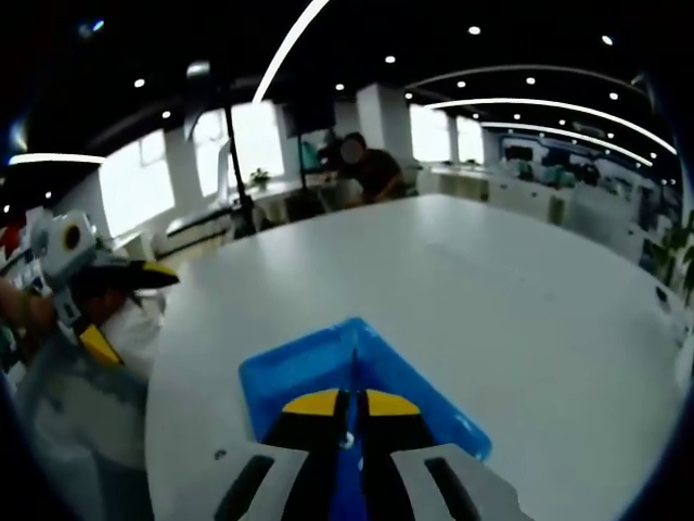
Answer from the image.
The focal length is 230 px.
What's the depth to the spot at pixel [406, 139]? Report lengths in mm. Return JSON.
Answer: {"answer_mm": 3458}
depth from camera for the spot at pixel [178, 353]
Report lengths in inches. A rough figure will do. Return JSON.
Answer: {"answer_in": 10}
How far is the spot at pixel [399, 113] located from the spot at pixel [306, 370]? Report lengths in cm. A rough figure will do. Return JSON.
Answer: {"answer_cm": 426}
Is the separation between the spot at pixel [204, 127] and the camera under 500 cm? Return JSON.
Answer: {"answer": true}
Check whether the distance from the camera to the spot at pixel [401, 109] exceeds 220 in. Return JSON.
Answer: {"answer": false}
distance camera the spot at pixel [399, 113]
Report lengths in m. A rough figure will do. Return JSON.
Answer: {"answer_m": 3.17}
